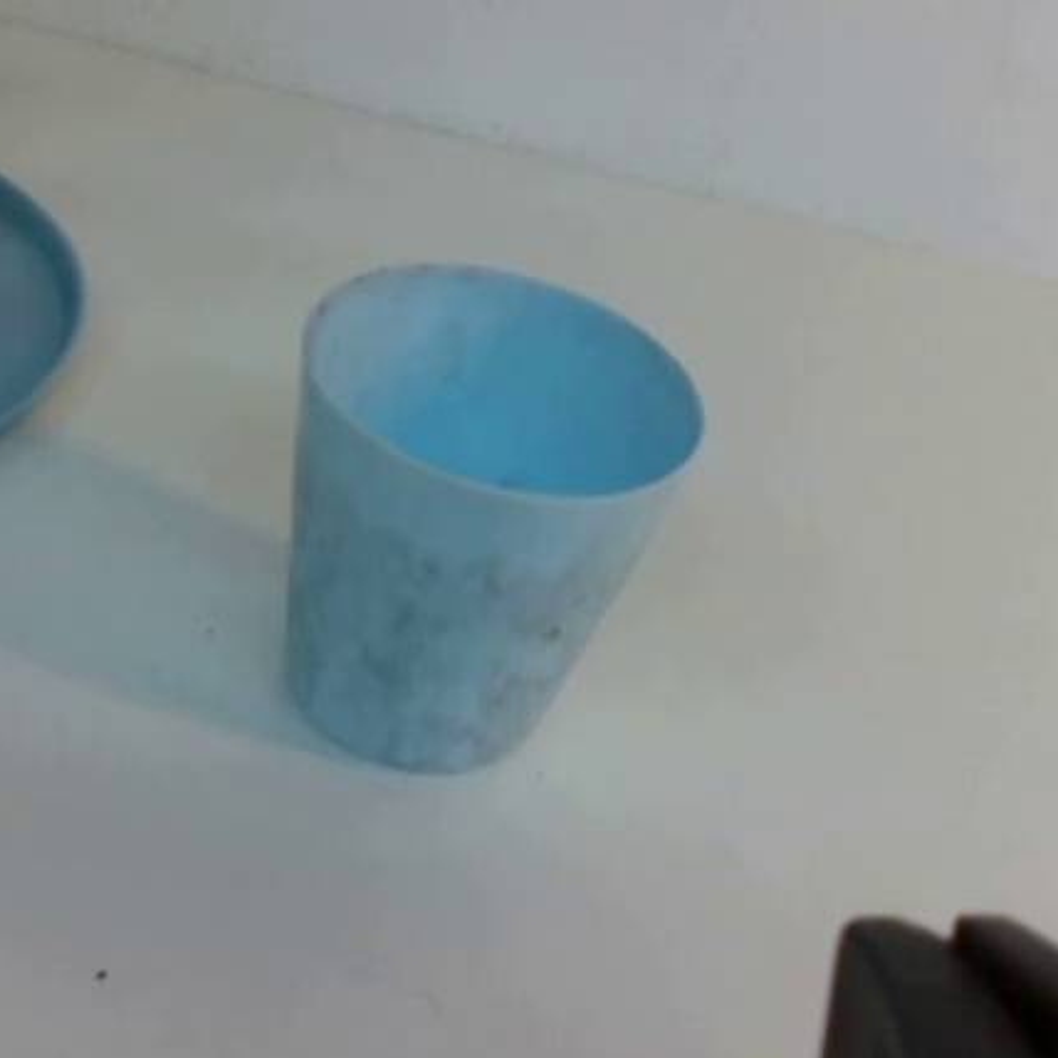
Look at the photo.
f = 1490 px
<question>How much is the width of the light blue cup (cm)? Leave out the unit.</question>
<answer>6.9</answer>
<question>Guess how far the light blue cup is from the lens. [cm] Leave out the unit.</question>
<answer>26.6</answer>
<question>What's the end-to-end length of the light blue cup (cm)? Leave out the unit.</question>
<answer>10.5</answer>
